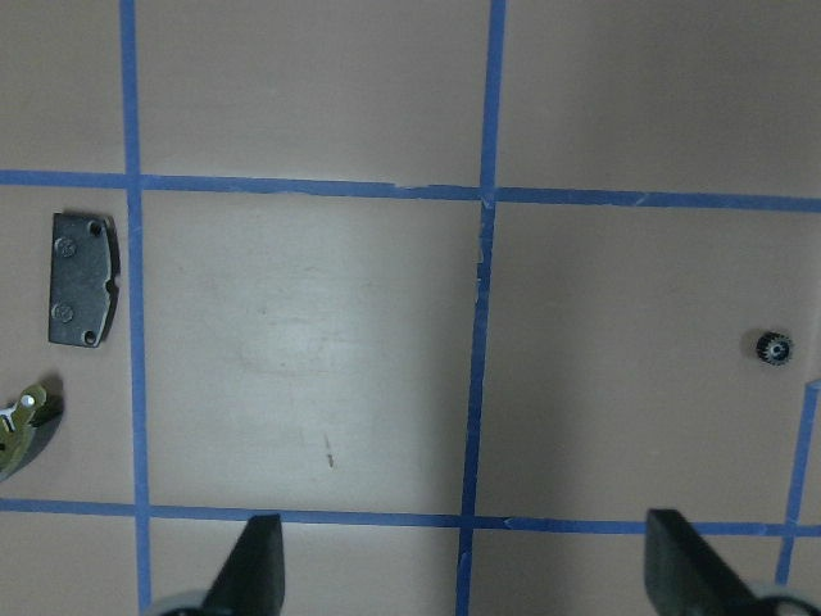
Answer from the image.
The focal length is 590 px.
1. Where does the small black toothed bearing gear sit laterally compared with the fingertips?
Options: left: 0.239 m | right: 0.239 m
right: 0.239 m
